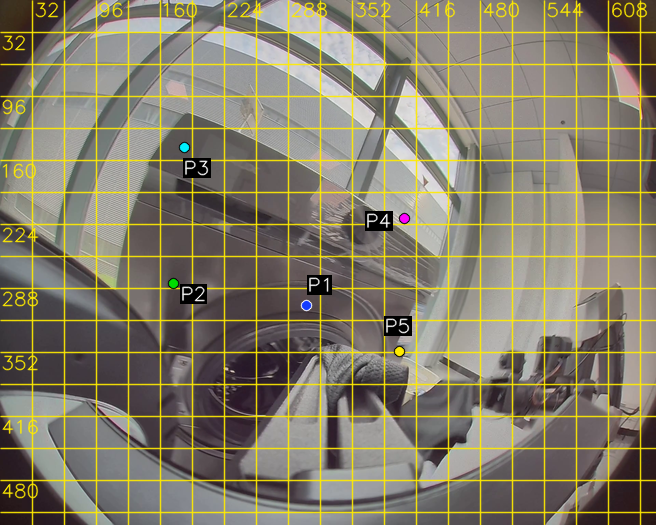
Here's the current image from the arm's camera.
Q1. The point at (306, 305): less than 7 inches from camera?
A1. no

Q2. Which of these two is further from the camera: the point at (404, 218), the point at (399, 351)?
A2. the point at (404, 218)

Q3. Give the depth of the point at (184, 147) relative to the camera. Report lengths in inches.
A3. about 5.5 inches

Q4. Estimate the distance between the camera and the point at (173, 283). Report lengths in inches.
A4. about 6.4 inches

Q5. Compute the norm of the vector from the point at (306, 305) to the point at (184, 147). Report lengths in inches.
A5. about 10.2 inches

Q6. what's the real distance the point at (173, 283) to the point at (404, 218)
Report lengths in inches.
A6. about 61.8 inches

